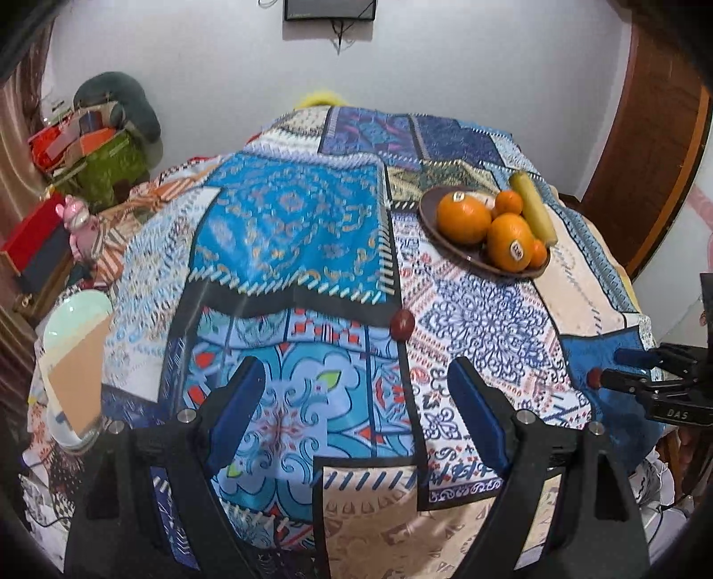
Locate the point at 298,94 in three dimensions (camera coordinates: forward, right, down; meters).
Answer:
(1.057, -0.282, -0.926)

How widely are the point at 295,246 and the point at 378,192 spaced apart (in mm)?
145

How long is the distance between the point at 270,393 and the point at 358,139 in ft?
1.478

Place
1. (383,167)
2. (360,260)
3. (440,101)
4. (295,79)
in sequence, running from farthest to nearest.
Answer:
(440,101), (295,79), (383,167), (360,260)

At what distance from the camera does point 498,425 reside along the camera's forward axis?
0.215 feet

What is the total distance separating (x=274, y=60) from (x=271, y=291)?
49.96 inches

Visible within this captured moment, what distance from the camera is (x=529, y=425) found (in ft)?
0.203

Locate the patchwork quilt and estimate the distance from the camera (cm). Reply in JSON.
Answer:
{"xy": [285, 231], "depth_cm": 28.8}

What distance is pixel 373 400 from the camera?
0.176 meters

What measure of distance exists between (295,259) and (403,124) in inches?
20.27

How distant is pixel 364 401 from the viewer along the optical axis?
0.174 m

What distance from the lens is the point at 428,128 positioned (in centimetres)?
57.6

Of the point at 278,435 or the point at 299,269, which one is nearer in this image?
the point at 278,435

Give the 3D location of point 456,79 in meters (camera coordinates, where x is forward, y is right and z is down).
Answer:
(1.051, 0.511, -1.080)

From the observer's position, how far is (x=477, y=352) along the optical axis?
0.214 m

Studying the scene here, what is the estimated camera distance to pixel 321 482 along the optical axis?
0.469ft

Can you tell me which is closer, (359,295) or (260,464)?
(260,464)

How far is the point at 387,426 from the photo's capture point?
0.163 metres
